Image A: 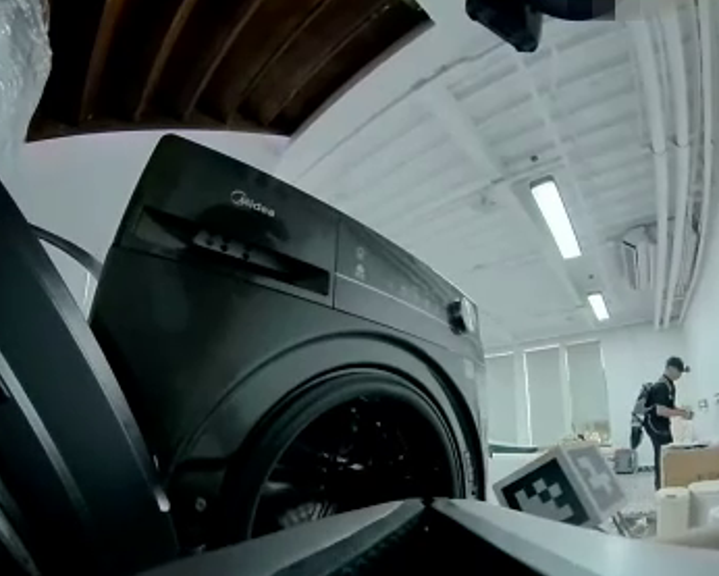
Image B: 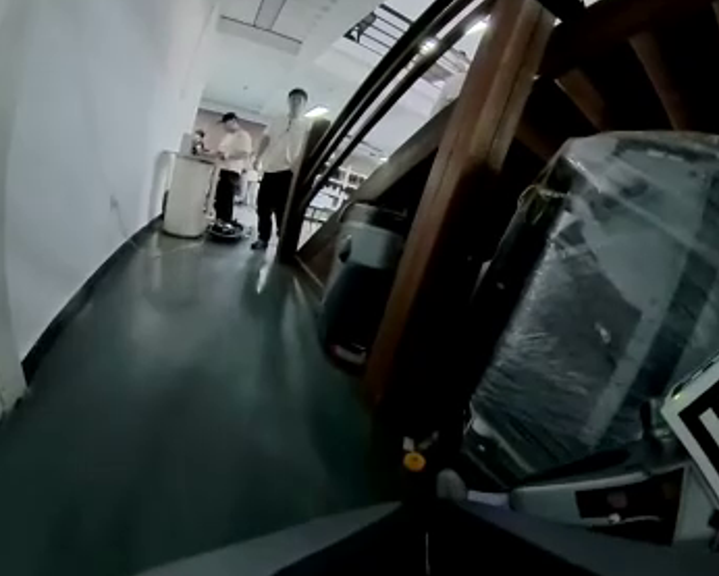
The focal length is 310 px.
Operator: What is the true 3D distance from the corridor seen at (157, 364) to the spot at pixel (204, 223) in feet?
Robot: 7.9 ft
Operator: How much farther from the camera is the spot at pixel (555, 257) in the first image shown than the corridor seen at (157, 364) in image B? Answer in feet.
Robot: 6.2 ft
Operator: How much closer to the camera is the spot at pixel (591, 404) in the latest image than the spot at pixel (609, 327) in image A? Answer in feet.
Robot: 12.0 ft
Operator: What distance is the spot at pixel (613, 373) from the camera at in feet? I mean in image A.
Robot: 12.5 ft
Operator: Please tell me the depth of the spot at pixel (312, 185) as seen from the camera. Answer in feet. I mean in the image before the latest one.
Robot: 9.3 ft
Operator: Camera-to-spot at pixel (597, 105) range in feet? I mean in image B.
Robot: 3.1 ft
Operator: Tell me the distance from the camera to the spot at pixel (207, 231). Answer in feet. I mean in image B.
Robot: 11.0 ft
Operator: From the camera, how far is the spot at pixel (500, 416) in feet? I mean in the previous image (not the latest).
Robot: 15.5 ft
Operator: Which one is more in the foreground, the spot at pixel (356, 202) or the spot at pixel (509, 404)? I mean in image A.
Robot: the spot at pixel (356, 202)
